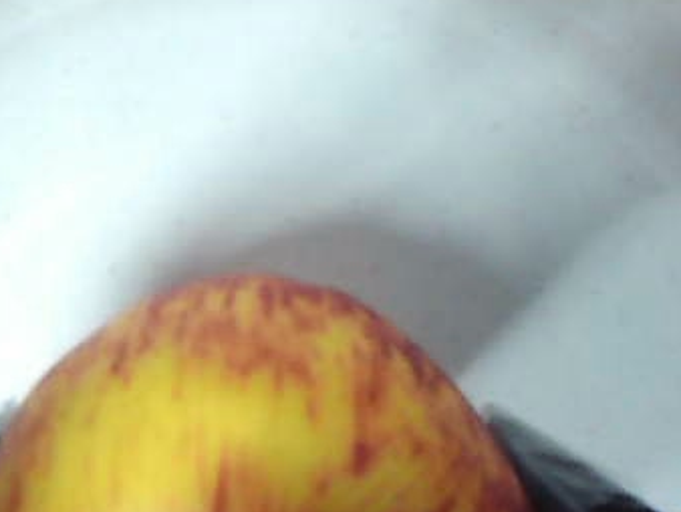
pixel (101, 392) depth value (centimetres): 8.6
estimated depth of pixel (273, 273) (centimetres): 14.1
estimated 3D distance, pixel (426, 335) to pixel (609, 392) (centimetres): 2.9
